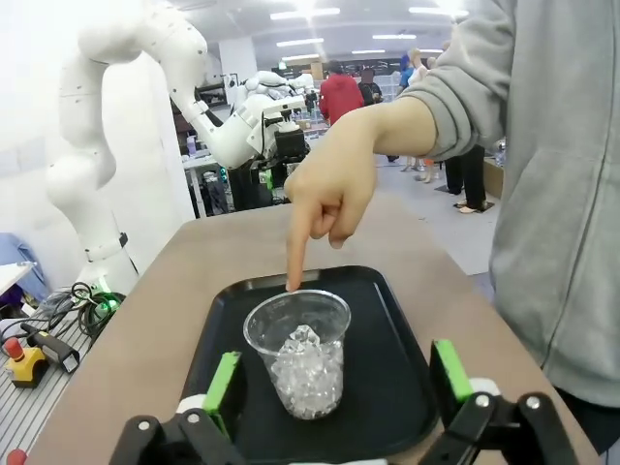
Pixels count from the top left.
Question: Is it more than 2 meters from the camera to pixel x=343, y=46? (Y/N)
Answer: Y

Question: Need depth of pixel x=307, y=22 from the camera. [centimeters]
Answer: The depth is 481.0 centimeters.

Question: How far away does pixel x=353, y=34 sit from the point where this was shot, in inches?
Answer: It's 205.4 inches away.

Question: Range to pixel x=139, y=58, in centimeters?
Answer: Roughly 147.1 centimeters from the viewpoint.

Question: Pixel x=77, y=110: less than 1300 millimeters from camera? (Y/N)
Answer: Y

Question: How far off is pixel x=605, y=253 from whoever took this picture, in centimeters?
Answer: 26.7 centimeters from the camera.

